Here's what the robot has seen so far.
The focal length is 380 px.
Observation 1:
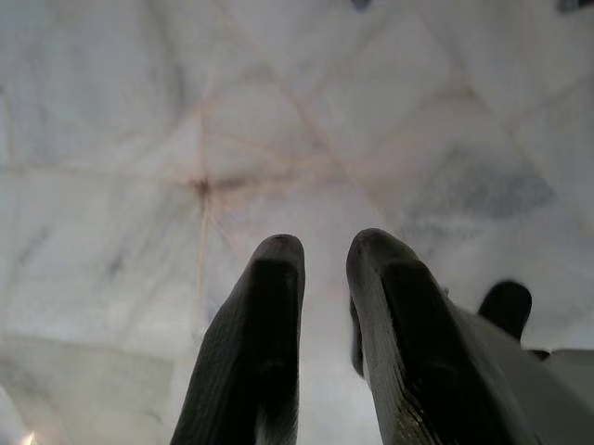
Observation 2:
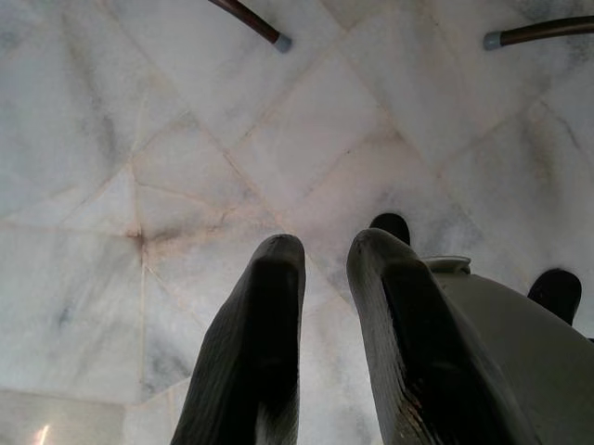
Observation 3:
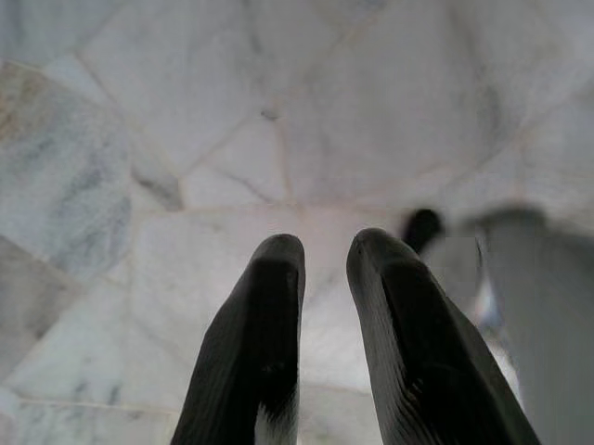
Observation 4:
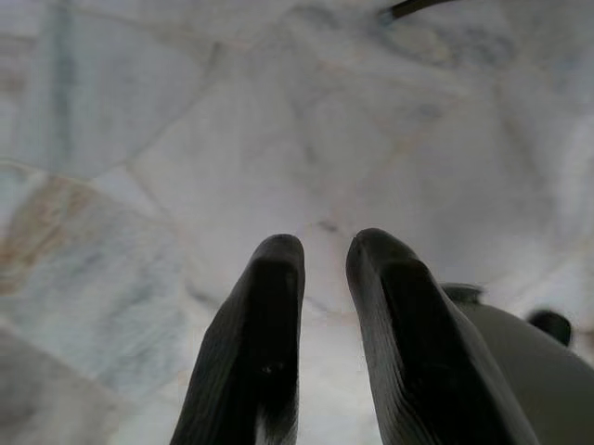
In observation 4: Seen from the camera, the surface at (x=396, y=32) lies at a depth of 0.64 m.
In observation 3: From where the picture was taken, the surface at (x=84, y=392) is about 0.76 m away.
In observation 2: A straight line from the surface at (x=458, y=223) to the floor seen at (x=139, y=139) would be 0.58 m long.
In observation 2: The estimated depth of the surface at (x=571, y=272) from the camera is 0.61 m.
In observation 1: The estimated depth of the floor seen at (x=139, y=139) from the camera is 0.71 m.
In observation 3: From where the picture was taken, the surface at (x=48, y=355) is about 0.77 m away.
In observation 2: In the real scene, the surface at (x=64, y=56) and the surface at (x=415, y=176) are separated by 0.68 m, point to point.
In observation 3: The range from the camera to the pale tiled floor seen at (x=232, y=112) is 0.66 m.
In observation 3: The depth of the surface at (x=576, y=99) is 0.59 m.
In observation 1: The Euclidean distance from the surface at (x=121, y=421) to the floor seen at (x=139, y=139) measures 0.52 m.
